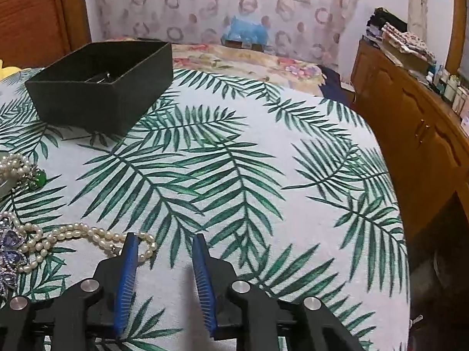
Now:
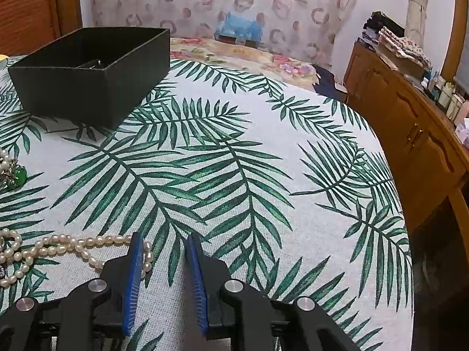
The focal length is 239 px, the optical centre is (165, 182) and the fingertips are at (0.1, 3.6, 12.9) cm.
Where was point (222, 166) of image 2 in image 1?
[220, 165]
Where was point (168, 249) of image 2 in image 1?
[170, 236]
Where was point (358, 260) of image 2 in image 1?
[349, 248]
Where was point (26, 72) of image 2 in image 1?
[40, 86]
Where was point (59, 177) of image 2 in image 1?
[76, 179]
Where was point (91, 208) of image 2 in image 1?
[104, 204]
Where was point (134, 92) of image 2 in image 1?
[141, 102]
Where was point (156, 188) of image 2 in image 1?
[160, 185]
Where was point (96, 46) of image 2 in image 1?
[104, 58]
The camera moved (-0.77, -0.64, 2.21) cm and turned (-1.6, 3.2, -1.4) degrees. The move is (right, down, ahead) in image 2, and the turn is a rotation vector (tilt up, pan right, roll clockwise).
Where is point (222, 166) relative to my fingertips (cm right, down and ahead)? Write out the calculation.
Match in image 1: (220, 165)
Lens distortion: too large to triangulate
Depth ≈ 16.8 cm
Right of the camera = (x - centre x) · depth / focal length = (222 - 165) · 16.8 / 239 = 4.0 cm
Down from the camera = (y - centre y) · depth / focal length = (166 - 182) · 16.8 / 239 = -1.1 cm
From the fingertips = (right, down, depth) - fingertips = (4.0, -1.1, 16.8) - (0.1, 3.6, 12.9) = (3.9, -4.7, 3.9) cm
Between the fingers? no
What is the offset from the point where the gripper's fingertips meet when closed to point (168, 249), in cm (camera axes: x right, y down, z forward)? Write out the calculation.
Match in image 1: (170, 236)
Lens distortion: small
Corrected for the turn = (170, 236) rotated by (1.6, -3.2, 1.4) degrees = (155, 229)
Parallax in y = 229 - 249 = -20 px
Pixels from centre = 229 - 182 = 47 px
Depth = (focal length · move down - pixels from centre · move ahead) / parallax = (239 · (-0.64) - 47 · 2.21) / (-20) = (-152.96 - 103.87) / (-20) = -256.83 / (-20) = 12.8 cm
Right of the camera = (x - centre x) · depth / focal length = (168 - 165) · 12.8 / 239 = 0.2 cm
Down from the camera = (y - centre y) · depth / focal length = (249 - 182) · 12.8 / 239 = 3.6 cm
From the fingertips = (right, down, depth) - fingertips = (0.2, 3.6, 12.8) - (0.1, 3.6, 12.9) = (0.1, 0.0, -0.1) cm
Between the fingers? yes
